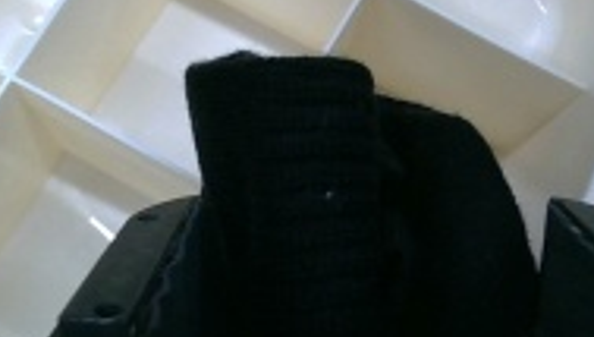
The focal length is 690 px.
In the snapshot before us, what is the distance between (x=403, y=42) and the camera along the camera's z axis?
0.180 m

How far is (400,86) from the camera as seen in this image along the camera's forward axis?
7.91 inches

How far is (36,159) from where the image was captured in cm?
18.1

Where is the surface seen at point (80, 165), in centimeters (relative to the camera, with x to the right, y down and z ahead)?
(-6.1, -0.1, 19.5)

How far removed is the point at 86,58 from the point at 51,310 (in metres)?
0.068

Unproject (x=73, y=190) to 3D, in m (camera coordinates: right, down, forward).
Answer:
(-0.062, 0.006, 0.193)

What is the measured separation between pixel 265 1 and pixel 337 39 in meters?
0.042

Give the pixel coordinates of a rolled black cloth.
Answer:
(341,300)

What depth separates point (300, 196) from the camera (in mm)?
86

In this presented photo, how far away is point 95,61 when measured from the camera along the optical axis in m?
0.189

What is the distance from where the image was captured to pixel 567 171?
0.140 meters

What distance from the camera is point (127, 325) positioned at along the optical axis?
0.219 feet

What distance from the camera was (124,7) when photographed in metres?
0.187
